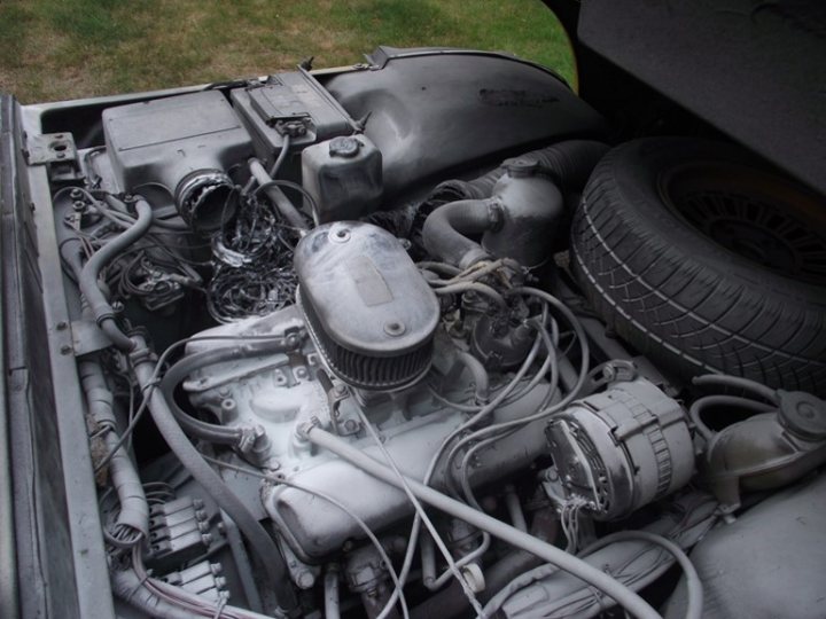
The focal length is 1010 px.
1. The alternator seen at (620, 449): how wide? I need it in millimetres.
148 mm
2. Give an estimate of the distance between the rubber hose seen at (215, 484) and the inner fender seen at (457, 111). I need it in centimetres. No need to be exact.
81 cm
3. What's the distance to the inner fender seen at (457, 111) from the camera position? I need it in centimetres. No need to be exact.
174 cm
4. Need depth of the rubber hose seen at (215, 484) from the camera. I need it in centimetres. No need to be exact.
124 cm
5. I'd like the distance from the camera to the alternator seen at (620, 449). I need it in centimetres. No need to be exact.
123 cm
